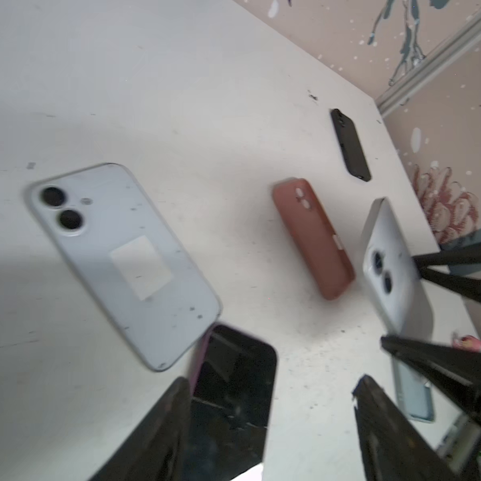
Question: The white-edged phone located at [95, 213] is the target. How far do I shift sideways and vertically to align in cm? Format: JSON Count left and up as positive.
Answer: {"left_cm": 12.5, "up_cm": 1.3}

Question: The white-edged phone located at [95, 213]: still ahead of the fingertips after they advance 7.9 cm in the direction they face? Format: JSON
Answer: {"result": true}

